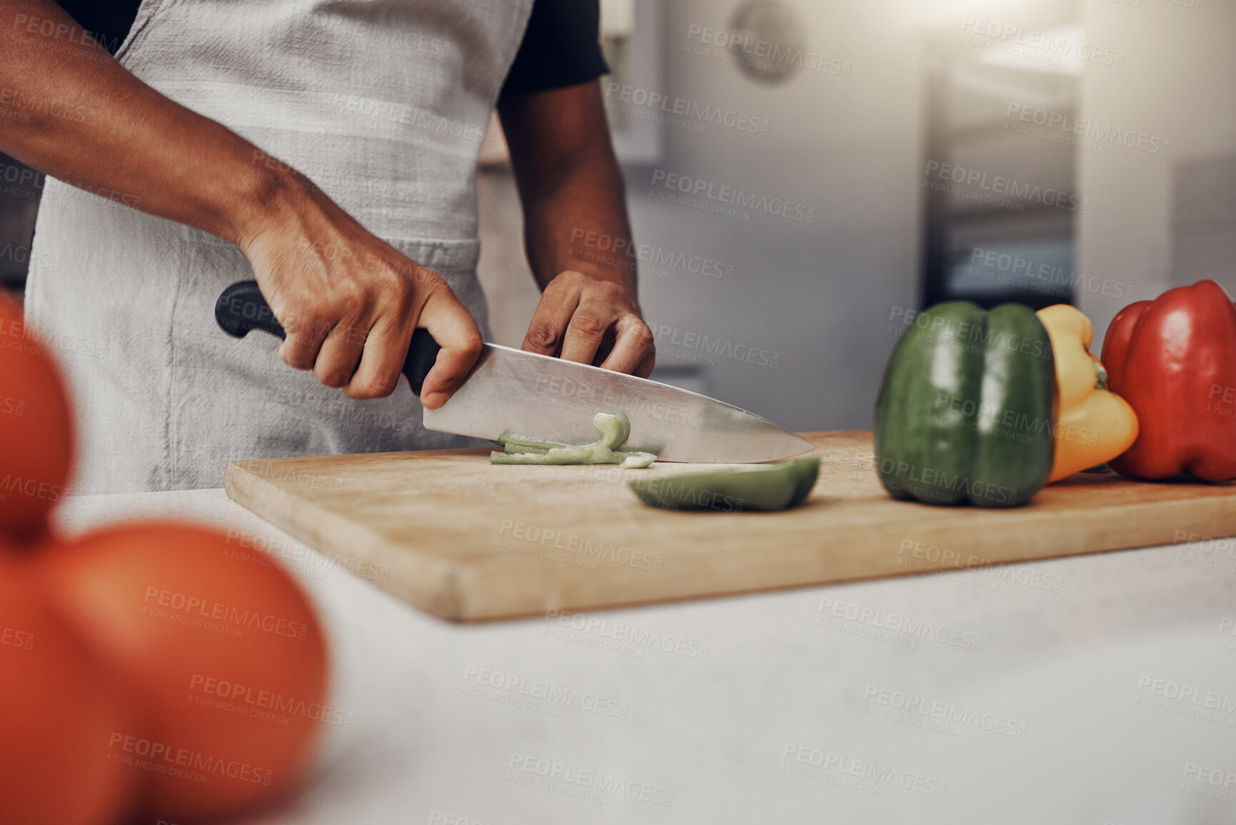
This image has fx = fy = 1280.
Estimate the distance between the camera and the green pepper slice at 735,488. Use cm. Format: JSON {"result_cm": 55.4}
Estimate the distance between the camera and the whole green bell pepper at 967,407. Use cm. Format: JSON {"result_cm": 59.5}
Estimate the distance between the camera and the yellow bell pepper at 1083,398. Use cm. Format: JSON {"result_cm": 67.7}
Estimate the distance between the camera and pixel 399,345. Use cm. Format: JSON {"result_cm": 68.9}
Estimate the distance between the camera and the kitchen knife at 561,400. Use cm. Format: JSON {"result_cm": 72.7}
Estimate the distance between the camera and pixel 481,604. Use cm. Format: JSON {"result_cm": 46.6}
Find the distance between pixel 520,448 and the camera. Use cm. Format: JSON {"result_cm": 73.8}
